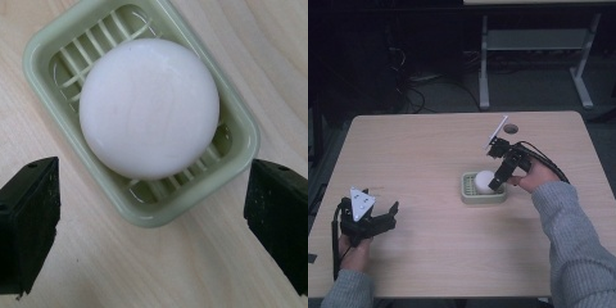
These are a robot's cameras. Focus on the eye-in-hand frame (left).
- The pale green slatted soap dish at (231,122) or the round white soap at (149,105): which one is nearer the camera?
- The round white soap
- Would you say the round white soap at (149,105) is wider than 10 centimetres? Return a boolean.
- False
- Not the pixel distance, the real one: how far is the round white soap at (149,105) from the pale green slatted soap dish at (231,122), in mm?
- 53 millimetres
